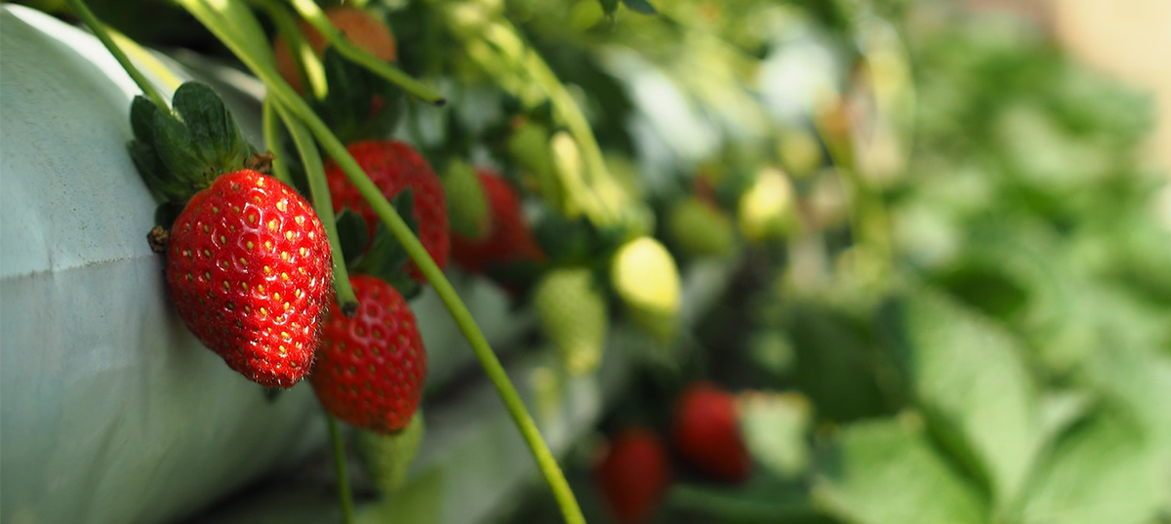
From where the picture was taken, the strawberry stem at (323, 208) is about 26.7 centimeters away.
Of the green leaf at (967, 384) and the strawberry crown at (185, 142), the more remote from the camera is the green leaf.
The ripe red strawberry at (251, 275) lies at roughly 25.8 centimeters from the camera.
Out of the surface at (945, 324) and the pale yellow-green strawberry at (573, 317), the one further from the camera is the surface at (945, 324).
